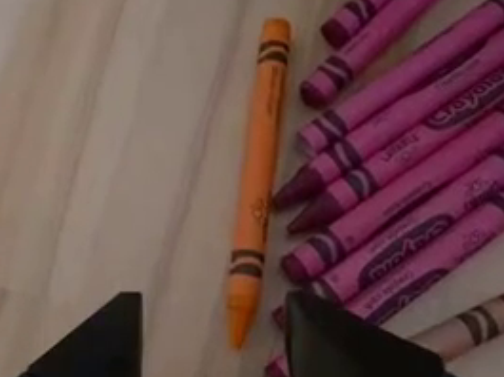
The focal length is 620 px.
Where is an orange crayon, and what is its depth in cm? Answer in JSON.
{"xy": [252, 172], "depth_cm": 16.2}
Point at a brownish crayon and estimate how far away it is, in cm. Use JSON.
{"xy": [470, 326], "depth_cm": 14.3}
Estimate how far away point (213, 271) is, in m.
0.160
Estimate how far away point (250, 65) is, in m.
0.178
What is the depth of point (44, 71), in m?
0.186
